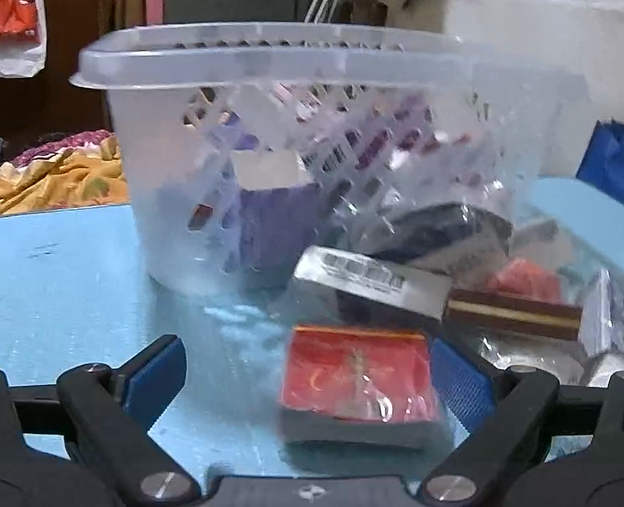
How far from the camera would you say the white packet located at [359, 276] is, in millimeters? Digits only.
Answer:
215
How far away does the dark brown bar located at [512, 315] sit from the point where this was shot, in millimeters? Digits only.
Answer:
182
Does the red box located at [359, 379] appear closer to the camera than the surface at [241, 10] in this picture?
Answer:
Yes
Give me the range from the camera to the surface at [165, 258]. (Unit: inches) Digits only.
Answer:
9.5
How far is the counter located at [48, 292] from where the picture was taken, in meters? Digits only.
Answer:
0.244
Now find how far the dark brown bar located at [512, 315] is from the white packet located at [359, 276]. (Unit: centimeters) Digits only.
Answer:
6.9
